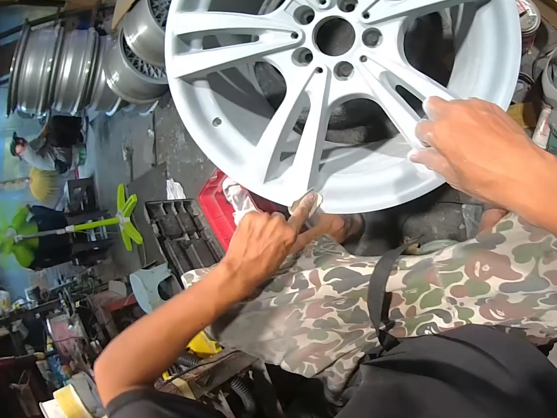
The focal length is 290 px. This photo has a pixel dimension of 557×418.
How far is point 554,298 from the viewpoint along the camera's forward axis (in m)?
0.194

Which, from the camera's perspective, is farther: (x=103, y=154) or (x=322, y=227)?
(x=103, y=154)

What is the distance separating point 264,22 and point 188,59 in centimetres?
13.7

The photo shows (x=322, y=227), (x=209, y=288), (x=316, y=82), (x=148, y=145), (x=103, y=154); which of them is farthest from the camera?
(x=103, y=154)

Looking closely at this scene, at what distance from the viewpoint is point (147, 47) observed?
897mm

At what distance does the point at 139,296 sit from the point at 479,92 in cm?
169.0

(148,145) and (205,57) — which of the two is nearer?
(205,57)

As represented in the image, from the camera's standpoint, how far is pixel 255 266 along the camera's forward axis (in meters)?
0.359

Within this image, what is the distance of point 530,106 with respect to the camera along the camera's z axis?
1.370 feet

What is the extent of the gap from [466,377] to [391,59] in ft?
1.403

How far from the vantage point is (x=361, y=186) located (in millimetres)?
432

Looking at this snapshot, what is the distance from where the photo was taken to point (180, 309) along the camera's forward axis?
317 millimetres

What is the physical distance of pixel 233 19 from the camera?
367 millimetres

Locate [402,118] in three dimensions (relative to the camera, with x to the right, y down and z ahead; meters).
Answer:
(0.170, -0.127, 0.360)

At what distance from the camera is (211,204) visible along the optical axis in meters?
0.933

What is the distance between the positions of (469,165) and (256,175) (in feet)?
1.090

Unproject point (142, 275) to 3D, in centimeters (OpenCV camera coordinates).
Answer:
(-76.9, 35.8, 143.2)

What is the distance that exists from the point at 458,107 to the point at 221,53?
0.361 m

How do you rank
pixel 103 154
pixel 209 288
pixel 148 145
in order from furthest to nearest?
pixel 103 154 > pixel 148 145 > pixel 209 288

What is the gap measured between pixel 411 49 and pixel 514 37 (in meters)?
0.257

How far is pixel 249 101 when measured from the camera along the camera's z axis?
0.590 m

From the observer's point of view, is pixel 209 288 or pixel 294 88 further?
pixel 294 88

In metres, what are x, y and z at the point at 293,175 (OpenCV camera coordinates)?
(0.024, -0.053, 0.452)
